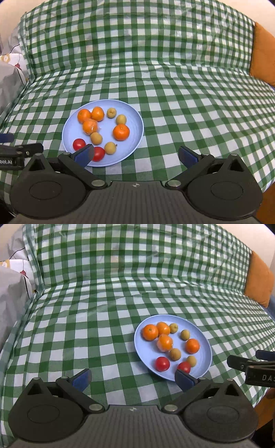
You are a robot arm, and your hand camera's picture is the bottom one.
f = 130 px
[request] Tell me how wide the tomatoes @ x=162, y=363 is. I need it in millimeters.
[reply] The tomatoes @ x=162, y=363: about 33 millimeters.
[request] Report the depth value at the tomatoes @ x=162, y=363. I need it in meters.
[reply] About 0.248 meters.
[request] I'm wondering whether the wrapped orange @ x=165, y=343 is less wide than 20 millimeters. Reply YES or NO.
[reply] NO.
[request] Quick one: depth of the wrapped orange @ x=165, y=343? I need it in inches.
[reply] It's about 10.6 inches away.
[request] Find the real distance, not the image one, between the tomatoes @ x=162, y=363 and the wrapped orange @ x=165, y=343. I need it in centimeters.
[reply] They're about 4.7 centimeters apart.
